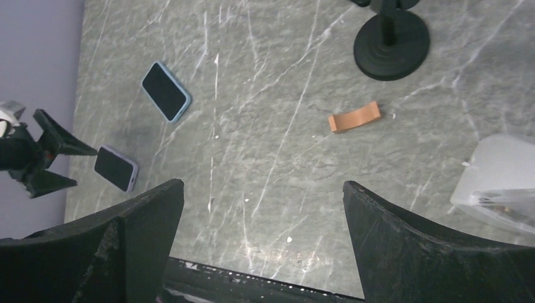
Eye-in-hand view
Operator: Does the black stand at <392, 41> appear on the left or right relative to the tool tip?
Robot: right
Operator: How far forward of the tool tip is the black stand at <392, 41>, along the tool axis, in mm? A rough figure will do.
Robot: 301
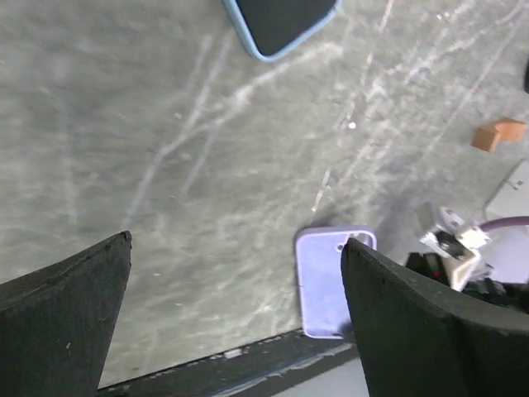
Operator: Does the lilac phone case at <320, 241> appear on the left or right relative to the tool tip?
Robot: right
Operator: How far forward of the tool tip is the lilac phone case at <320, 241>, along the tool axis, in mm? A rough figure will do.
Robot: 121
